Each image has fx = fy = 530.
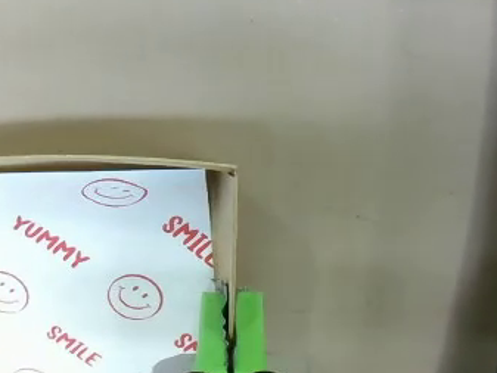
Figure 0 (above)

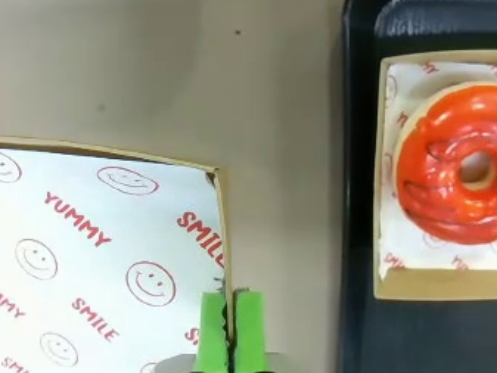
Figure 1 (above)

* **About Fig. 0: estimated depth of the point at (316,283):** 0.17 m
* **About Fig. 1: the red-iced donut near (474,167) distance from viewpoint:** 0.27 m
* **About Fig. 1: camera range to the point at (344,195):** 0.30 m
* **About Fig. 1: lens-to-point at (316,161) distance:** 0.32 m
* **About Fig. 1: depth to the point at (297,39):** 0.29 m
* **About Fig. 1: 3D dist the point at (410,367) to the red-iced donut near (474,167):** 0.18 m
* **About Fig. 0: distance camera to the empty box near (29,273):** 0.14 m
